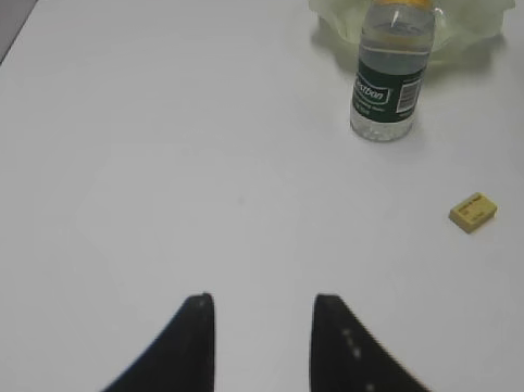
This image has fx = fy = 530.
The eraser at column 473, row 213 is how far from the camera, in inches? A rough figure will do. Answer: Around 17 in.
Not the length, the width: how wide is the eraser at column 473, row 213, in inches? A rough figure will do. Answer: I'd say 1 in.
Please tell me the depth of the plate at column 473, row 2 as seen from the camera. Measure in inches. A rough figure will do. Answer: Roughly 24 in.
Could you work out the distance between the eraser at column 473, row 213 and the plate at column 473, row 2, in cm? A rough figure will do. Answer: Close to 30 cm.
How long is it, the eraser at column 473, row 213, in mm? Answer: Best guess, 36 mm.
